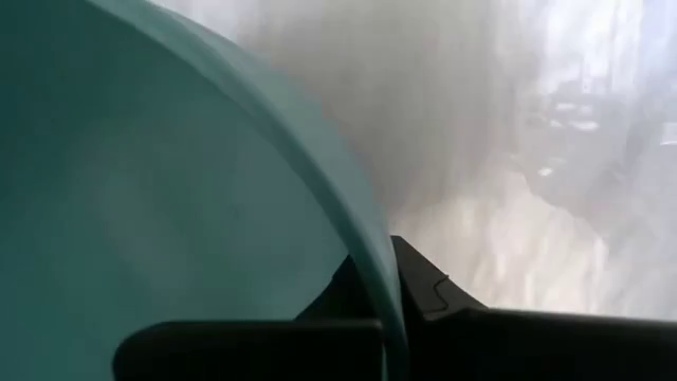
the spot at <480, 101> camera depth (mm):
86
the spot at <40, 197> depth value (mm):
122
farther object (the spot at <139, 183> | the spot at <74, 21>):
spot at <139, 183>
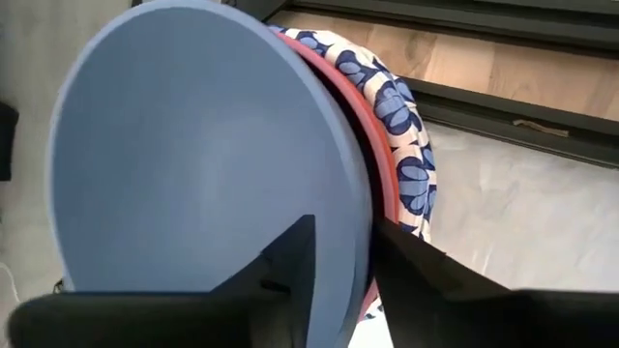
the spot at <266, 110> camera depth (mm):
145
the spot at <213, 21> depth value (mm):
109
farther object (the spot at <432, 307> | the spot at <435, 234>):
spot at <435, 234>
